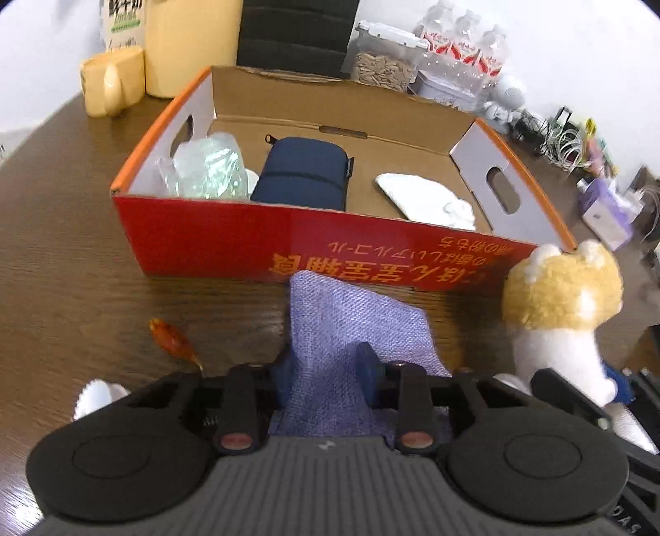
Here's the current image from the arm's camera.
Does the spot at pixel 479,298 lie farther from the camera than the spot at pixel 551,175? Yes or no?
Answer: No
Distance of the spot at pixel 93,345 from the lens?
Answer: The spot at pixel 93,345 sits about 5.7in away.
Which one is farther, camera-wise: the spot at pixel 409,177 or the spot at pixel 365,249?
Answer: The spot at pixel 409,177, by depth.
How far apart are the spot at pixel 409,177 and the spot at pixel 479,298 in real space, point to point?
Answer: ~5.3in
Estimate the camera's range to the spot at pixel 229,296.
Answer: The spot at pixel 229,296 sits about 7.3in away.
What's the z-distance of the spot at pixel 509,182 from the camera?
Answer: Estimated at 10.8in.
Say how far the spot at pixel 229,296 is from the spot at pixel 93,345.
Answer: It's about 3.8in.
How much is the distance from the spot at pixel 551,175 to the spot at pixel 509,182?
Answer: Roughly 14.4in in a straight line.
